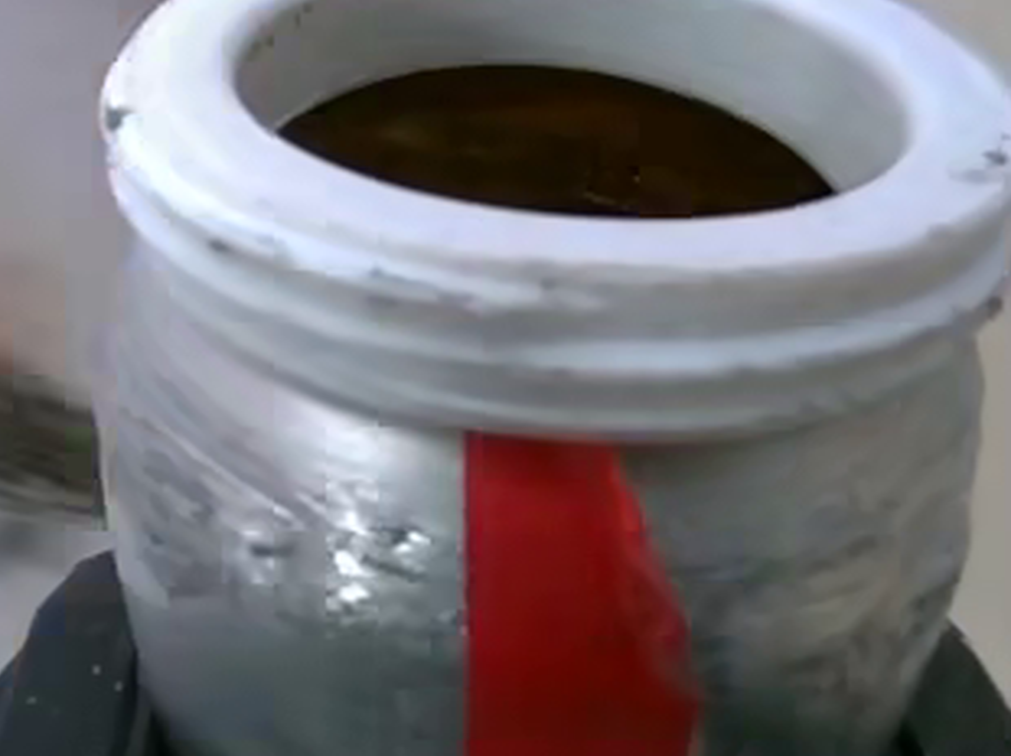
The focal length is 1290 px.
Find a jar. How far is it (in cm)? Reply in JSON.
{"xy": [331, 330], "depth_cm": 5.4}
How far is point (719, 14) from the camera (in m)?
0.068
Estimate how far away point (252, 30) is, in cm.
6.5
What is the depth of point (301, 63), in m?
0.067
